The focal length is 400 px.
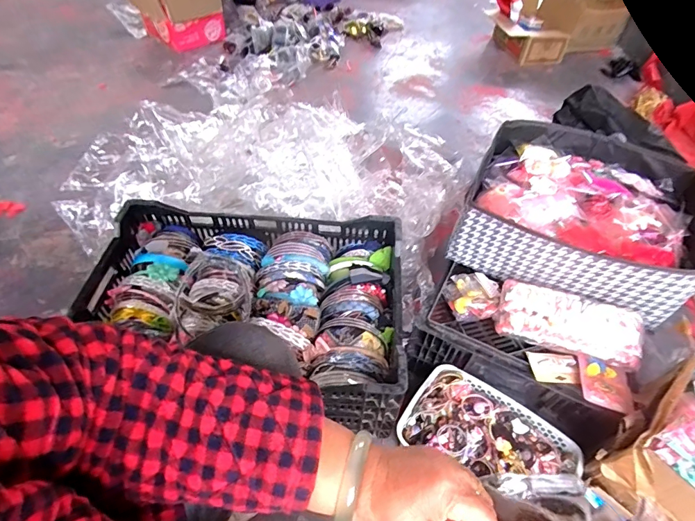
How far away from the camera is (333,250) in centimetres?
92.7

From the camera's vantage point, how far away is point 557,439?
724 mm

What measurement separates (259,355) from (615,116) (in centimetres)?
149.5

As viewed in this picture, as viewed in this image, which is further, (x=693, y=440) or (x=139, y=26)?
(x=139, y=26)

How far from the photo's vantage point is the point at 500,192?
758mm

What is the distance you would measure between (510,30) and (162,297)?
204.4 centimetres

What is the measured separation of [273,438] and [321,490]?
0.05 m

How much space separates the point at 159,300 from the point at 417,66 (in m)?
1.65

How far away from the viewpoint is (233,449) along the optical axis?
0.28 m

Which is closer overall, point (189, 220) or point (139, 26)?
point (189, 220)

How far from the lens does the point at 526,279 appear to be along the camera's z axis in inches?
29.97

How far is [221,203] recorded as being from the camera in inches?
43.11

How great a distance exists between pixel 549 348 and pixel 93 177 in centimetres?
142.1

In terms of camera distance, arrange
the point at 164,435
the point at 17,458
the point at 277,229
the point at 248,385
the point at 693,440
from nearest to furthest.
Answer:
the point at 17,458, the point at 164,435, the point at 248,385, the point at 693,440, the point at 277,229

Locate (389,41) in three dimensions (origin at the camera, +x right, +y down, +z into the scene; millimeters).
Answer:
(210, -1101, 2050)

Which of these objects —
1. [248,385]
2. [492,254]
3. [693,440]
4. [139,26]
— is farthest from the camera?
[139,26]

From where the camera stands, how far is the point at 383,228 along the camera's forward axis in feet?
2.88

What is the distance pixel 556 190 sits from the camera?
74.2 cm

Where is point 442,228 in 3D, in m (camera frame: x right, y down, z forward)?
(0.279, -0.092, 1.168)

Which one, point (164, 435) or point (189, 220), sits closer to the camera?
point (164, 435)

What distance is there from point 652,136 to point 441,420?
1243 mm

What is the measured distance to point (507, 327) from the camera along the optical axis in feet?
2.31

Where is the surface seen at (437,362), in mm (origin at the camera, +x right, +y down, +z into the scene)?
(185, 210, 804)
